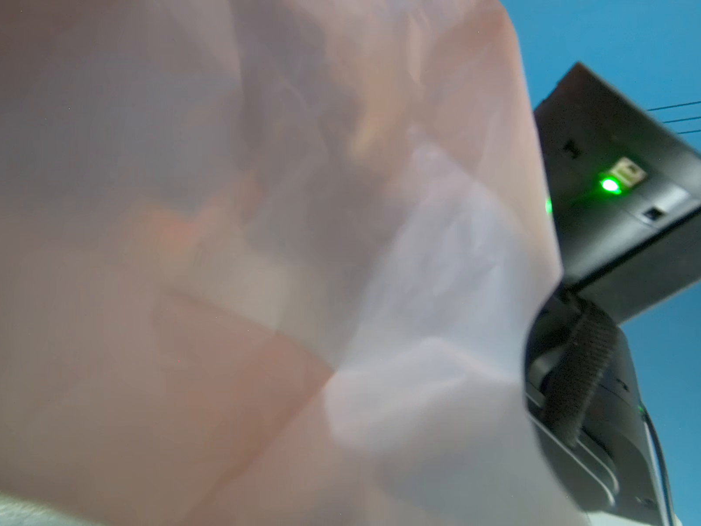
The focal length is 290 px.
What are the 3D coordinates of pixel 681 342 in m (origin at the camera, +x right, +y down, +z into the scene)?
(0.659, 0.146, 0.560)

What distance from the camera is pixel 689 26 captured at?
385 millimetres

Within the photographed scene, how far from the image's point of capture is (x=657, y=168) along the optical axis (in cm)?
7.4

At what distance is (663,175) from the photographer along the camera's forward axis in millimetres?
73

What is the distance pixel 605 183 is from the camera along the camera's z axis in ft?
0.270

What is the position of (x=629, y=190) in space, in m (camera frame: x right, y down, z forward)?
(0.079, -0.019, 0.080)

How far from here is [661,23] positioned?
39.2 cm

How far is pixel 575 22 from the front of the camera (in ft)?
1.374

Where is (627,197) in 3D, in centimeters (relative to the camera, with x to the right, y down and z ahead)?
(7.9, -1.8, 8.1)

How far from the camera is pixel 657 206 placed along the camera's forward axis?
0.078 m

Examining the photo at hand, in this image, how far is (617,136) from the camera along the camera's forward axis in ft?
0.248

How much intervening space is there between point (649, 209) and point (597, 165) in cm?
1.8

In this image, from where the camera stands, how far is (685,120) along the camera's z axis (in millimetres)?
495
